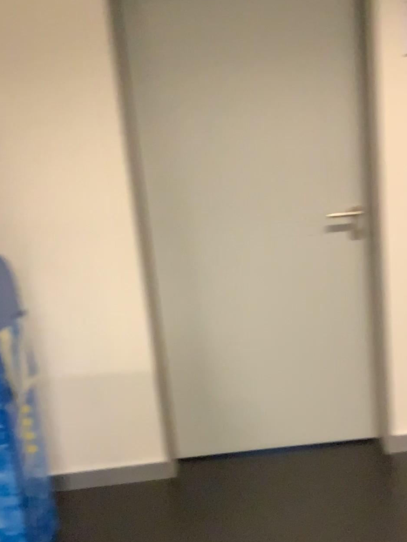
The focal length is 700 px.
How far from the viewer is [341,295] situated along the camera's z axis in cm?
292

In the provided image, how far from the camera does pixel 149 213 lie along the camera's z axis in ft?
9.28

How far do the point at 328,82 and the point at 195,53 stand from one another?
0.53 m

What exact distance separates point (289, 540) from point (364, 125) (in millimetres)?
1591

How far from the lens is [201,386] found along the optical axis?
299cm

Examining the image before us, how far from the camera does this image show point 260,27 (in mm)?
2687

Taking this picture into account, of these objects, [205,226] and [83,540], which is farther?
[205,226]

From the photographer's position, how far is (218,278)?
2894 mm

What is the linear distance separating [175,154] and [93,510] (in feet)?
4.70

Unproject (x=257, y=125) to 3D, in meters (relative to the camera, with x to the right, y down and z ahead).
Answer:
(0.21, -0.57, 2.77)

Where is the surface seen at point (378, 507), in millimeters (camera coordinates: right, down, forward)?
(640, 867, 2534)

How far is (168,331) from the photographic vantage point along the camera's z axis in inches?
116

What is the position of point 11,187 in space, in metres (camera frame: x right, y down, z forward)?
(-0.72, -0.31, 2.66)

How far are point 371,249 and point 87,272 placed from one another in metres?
1.15

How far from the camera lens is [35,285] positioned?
9.00ft

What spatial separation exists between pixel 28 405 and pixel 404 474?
1478 mm

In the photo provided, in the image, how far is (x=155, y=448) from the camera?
2.91m

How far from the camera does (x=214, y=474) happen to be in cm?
291

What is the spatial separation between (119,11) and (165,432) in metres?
1.66
